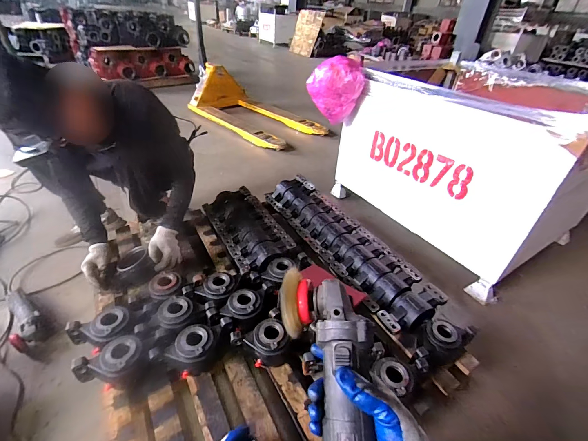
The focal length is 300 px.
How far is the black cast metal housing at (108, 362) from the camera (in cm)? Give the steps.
Endpoints: (76, 378), (142, 343)
True size ≈ 20.2 cm
Size in pixels = √((142 − 76)² + (378 − 343)²) = 75 px
Depth = focal length × true size ÷ size in pixels = 300 × 20.2 ÷ 75 = 80.8 cm
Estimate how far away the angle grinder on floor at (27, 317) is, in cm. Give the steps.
Endpoints: (21, 289), (24, 353)
True size ≈ 22.3 cm
Size in pixels = √((24 − 21)² + (353 − 289)²) = 64 px
Depth = focal length × true size ÷ size in pixels = 300 × 22.3 ÷ 64 = 104.5 cm
